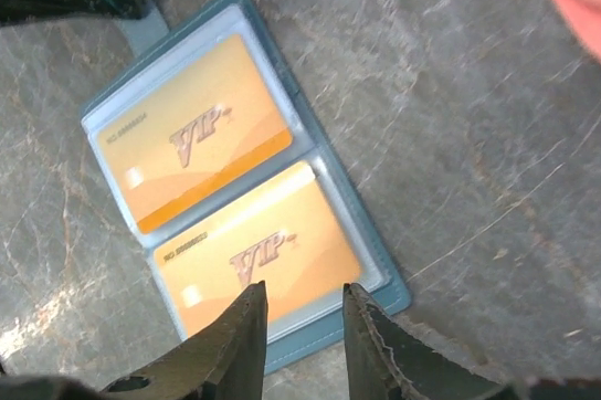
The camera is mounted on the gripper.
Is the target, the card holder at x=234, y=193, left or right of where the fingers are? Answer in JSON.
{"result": "left"}
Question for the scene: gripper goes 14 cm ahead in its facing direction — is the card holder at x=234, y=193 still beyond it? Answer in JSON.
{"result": false}
